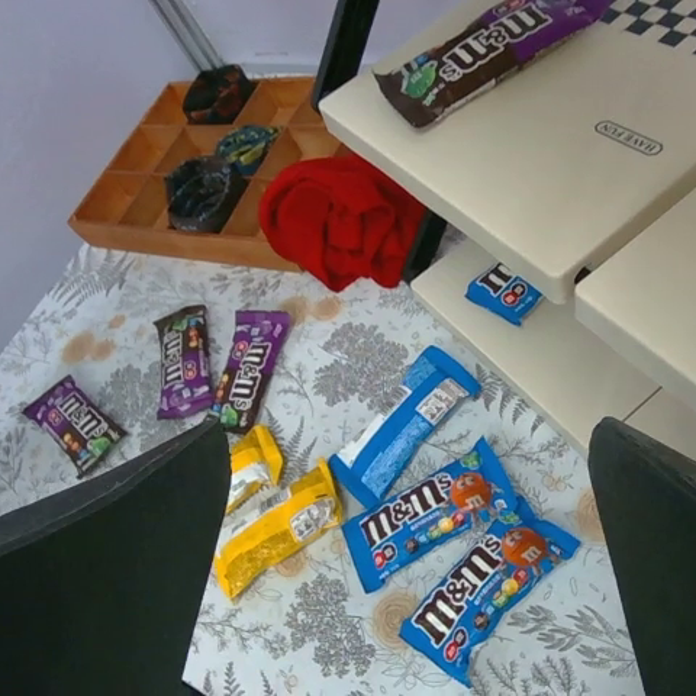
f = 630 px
Input: Which side edge, left or right, would the overlapping blue bag @ column 522, row 547 leave the frame through if it took the shortest horizontal path out?
Output: right
Input: To drop the overlapping blue bag @ column 522, row 547 out of the shot soonest, which way should the camera pan, left or right?
Output: left
